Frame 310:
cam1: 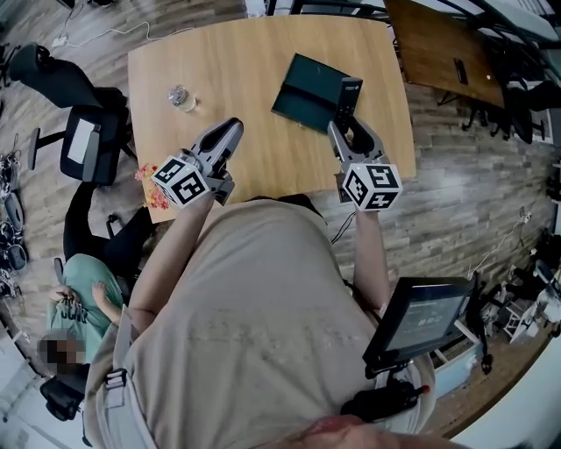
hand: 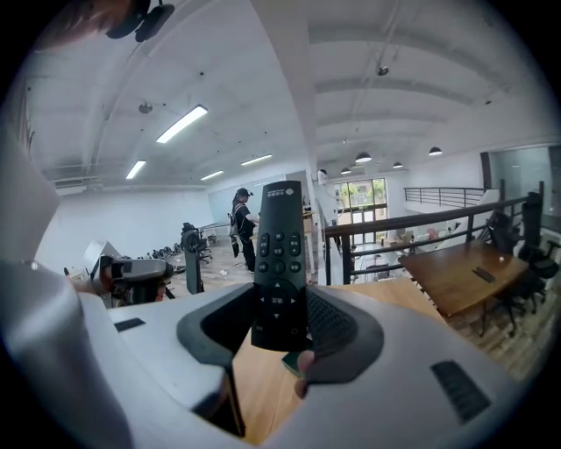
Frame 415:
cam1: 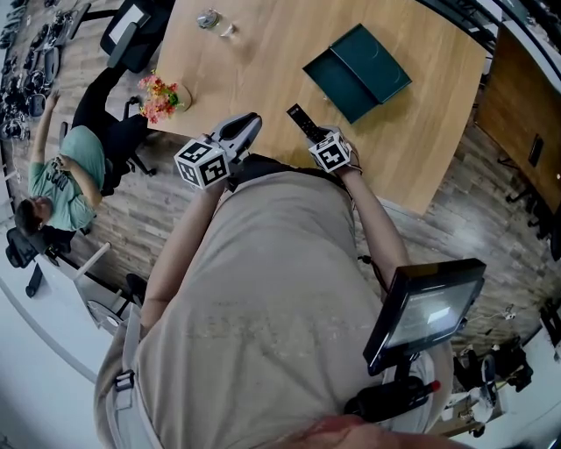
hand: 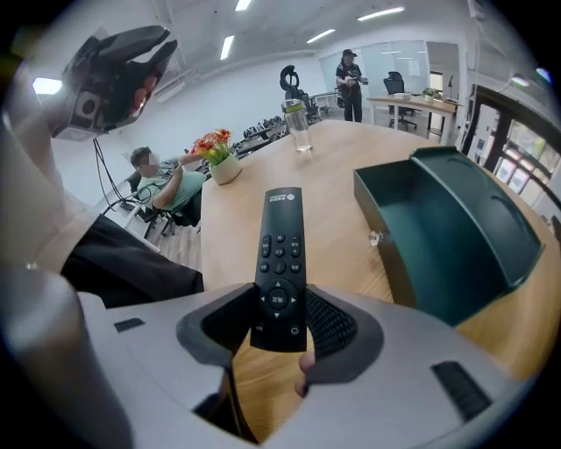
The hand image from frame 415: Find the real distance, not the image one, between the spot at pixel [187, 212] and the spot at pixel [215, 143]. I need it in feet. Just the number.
2.9

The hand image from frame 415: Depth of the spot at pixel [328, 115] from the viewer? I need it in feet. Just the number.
12.4

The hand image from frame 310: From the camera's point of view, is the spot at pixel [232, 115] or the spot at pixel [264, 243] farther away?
spot at pixel [232, 115]

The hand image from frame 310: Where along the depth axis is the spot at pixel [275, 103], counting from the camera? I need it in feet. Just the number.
8.5

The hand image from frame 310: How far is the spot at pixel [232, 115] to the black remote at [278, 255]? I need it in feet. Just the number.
13.3

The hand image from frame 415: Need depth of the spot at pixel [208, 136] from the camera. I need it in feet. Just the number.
1.3

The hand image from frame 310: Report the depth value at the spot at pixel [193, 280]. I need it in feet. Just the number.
3.0

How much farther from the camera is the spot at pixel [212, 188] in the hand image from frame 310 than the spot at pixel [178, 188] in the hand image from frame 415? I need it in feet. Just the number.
16.4

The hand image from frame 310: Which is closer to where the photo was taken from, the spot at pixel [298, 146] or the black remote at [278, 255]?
black remote at [278, 255]

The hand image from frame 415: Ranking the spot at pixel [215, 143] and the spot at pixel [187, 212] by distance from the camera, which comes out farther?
spot at pixel [187, 212]

